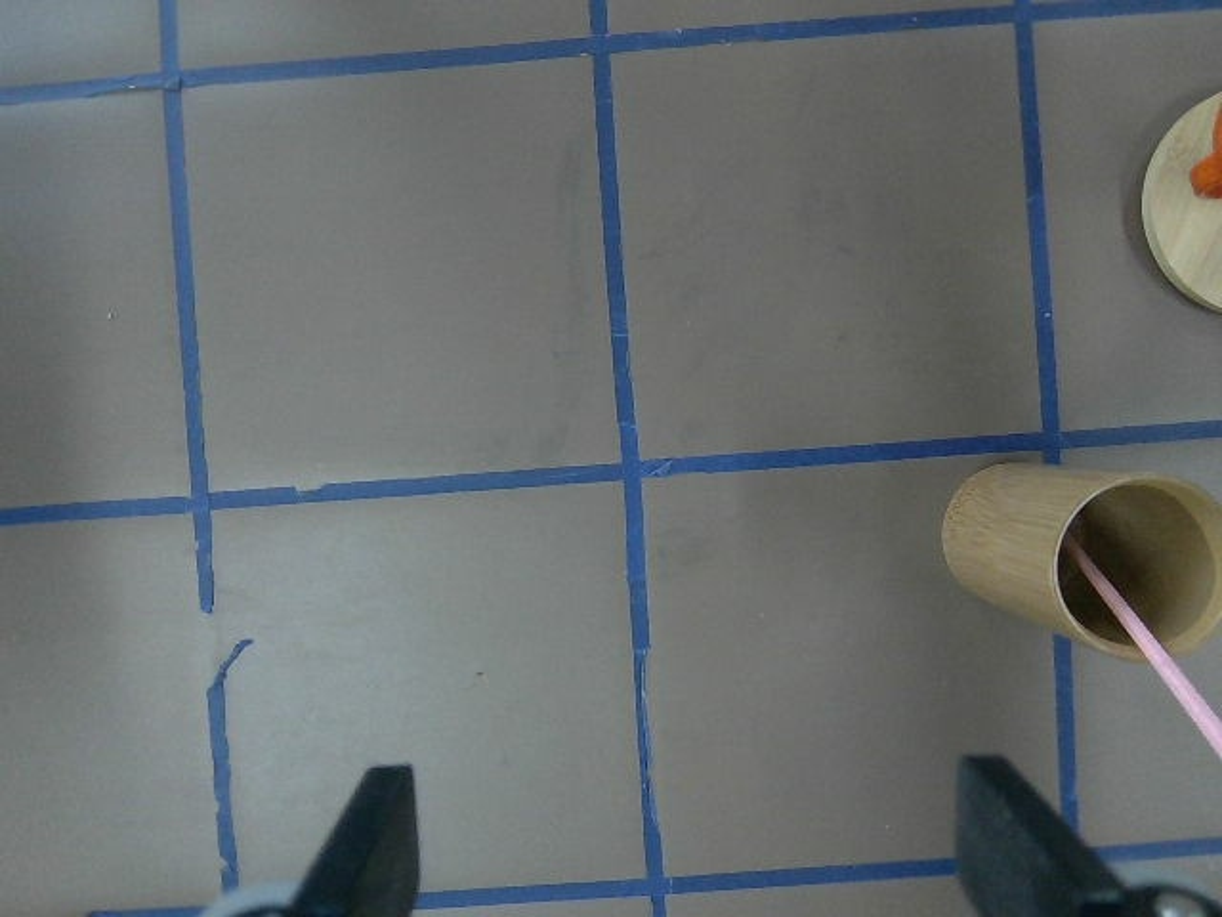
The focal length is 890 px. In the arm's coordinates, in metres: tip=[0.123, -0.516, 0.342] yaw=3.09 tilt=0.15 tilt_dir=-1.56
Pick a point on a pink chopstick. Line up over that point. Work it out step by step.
Pink chopstick: pixel (1173, 677)
Going straight down, the gripper lands at: (645, 583)
Gap right in the picture ≈ 0.211 m
Gap up in the picture ≈ -0.028 m
Picture right, in the arm's axes = (cos(yaw), sin(yaw)) = (cos(3.09), sin(3.09)) = (-0.999, 0.052)
Picture up, in the arm's axes = (-sin(yaw), cos(yaw)) = (-0.052, -0.999)
Move = gap right · picture right + gap up · picture up = 0.211 · (-0.999, 0.052) + (-0.028) · (-0.052, -0.999) = (-0.209, 0.039) m
Goal = tip + move = (0.123, -0.516) + (-0.209, 0.039) = (-0.086, -0.477) m
Length of the move = √((-0.209)² + 0.039²) = 0.213 m
Already lined up (within 0.02 m)? 0.213 ≥ 0.02, so no
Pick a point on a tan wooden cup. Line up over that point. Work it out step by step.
Tan wooden cup: pixel (1148, 526)
Going straight down, the gripper lands at: (645, 583)
Gap right in the picture ≈ 0.240 m
Gap up in the picture ≈ 0.030 m
Picture right, in the arm's axes = (cos(yaw), sin(yaw)) = (cos(3.09), sin(3.09)) = (-0.999, 0.052)
Picture up, in the arm's axes = (-sin(yaw), cos(yaw)) = (-0.052, -0.999)
Move = gap right · picture right + gap up · picture up = 0.240 · (-0.999, 0.052) + 0.030 · (-0.052, -0.999) = (-0.241, -0.017) m
Goal = tip + move = (0.123, -0.516) + (-0.241, -0.017) = (-0.118, -0.533) m
Length of the move = √((-0.241)² + (-0.017)²) = 0.242 m
Already lined up (within 0.02 m)? 0.242 ≥ 0.02, so no
